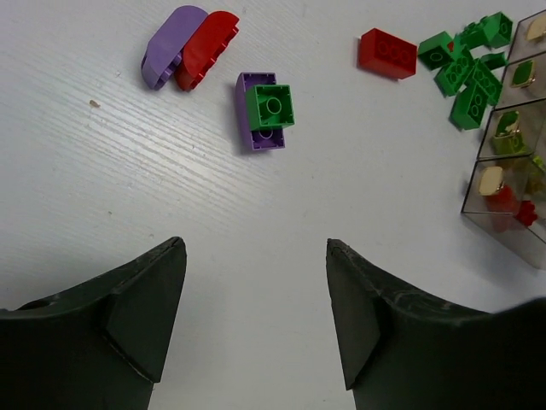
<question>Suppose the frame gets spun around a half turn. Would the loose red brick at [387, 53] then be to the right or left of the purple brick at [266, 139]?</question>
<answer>Left</answer>
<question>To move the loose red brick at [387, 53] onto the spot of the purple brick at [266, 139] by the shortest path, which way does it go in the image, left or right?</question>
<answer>Left</answer>
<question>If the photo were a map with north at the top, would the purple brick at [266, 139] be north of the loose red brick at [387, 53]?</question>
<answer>No</answer>
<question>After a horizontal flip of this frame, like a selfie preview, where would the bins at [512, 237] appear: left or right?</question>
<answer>Left</answer>
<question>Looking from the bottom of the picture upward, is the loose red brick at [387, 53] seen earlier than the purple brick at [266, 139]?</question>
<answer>No</answer>
